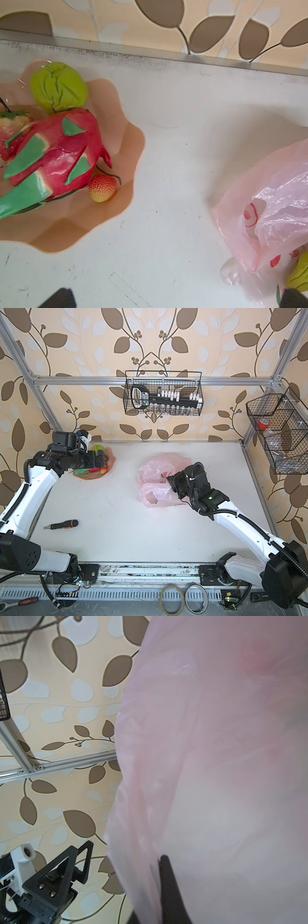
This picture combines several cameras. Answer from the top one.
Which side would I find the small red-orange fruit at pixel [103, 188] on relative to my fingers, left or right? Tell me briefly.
Easy: left.
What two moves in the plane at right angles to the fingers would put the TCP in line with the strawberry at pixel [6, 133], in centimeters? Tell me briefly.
Shift 21.7 centimetres left and 1.9 centimetres up.
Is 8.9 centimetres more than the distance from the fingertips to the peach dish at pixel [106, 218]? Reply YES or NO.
NO
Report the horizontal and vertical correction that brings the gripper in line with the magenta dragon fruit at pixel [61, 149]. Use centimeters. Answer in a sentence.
Move 13.7 centimetres left and 0.8 centimetres up to align with the magenta dragon fruit at pixel [61, 149].
